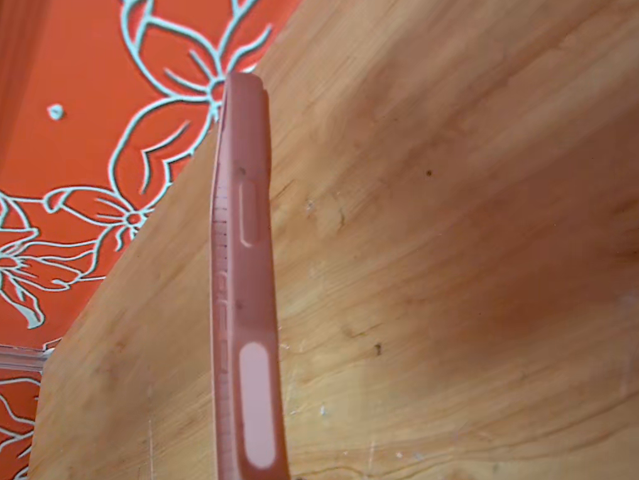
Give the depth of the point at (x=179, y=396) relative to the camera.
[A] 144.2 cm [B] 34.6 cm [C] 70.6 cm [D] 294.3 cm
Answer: [B] 34.6 cm
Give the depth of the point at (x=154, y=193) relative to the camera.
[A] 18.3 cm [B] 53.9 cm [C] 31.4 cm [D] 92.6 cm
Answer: [B] 53.9 cm
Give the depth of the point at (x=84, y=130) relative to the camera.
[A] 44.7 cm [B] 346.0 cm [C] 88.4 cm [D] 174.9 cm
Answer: [A] 44.7 cm
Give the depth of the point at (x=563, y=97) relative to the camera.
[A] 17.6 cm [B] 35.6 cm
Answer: [A] 17.6 cm
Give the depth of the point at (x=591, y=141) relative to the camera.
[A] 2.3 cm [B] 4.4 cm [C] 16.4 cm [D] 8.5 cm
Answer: [C] 16.4 cm
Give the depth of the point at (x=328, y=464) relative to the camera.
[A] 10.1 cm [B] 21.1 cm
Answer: [B] 21.1 cm
